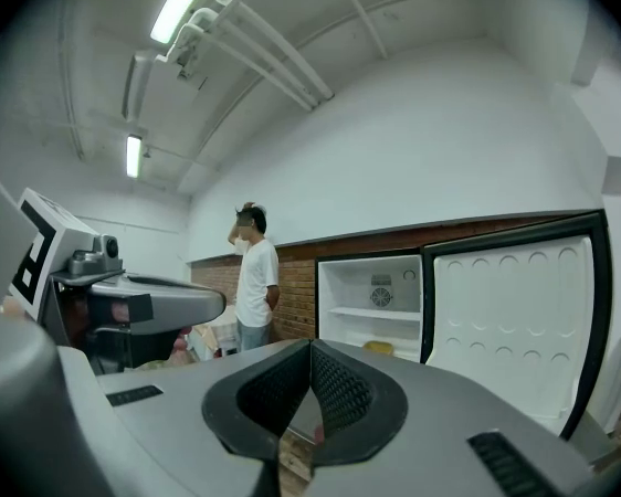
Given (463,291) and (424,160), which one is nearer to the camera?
(463,291)

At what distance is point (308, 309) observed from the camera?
1.306m

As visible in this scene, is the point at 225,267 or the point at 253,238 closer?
the point at 253,238

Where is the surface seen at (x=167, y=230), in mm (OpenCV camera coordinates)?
(-3073, -415, 2974)

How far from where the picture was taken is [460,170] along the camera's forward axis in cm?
68.5

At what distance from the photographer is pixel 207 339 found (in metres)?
0.992

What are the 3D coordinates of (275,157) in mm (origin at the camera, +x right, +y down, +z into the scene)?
(-369, -959, 1627)

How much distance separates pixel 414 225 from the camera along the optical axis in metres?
0.852

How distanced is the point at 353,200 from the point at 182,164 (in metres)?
3.272

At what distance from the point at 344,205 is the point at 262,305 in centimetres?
91.2

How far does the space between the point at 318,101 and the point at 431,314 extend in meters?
1.952

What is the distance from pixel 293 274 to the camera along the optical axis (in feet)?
4.755

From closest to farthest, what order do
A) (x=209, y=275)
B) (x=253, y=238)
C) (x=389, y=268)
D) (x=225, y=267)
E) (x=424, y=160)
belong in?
(x=389, y=268) < (x=424, y=160) < (x=253, y=238) < (x=225, y=267) < (x=209, y=275)

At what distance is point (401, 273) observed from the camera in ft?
2.113

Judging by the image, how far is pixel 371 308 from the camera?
0.698 metres

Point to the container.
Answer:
[377, 348]

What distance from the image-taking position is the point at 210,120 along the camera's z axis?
1.813 metres

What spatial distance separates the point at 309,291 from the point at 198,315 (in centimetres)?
125.2
